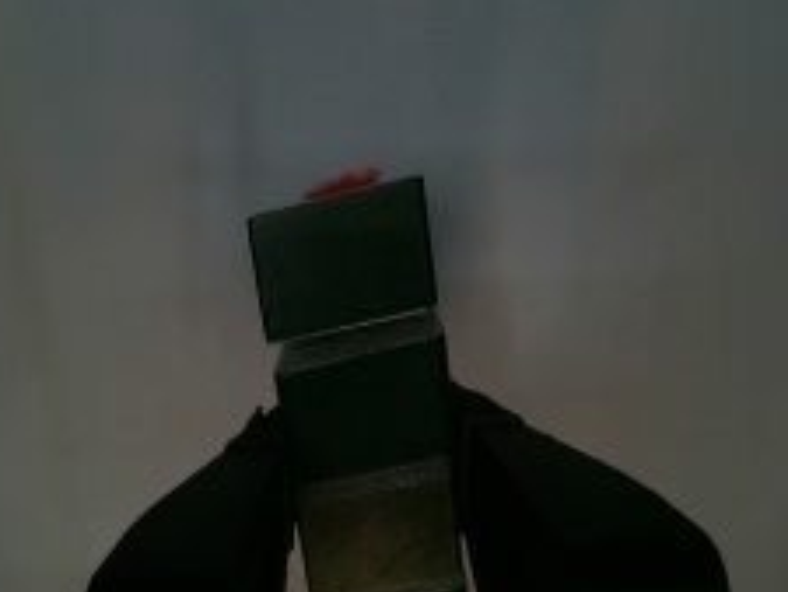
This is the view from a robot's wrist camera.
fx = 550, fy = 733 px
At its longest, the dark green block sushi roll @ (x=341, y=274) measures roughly 37 mm.
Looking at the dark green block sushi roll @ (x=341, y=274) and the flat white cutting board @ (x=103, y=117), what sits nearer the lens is the dark green block sushi roll.
